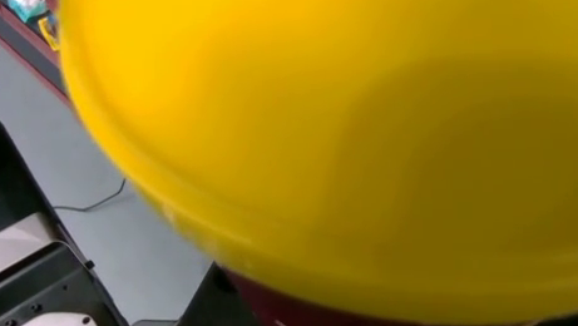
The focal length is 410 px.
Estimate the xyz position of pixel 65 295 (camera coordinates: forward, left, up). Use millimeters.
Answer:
(483, 248, -149)

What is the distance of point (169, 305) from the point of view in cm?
127.1

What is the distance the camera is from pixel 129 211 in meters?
1.460

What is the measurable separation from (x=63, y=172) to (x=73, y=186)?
0.274 ft

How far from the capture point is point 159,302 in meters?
1.276

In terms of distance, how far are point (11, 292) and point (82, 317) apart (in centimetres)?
7.4

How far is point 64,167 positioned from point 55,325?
1.264 metres

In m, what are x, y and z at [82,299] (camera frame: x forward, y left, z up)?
(0.481, 0.230, -0.154)

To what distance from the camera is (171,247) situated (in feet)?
4.516

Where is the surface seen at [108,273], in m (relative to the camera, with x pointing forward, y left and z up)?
(1.342, 0.561, -0.351)

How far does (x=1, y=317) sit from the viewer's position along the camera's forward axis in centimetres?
47.1

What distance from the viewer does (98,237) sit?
4.651 ft

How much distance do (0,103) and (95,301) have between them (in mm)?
1681

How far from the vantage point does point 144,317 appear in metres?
1.255

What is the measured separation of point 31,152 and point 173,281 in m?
0.805

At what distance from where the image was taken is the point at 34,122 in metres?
1.739

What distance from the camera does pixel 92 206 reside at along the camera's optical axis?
1.492 m

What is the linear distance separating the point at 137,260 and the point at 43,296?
0.916 metres
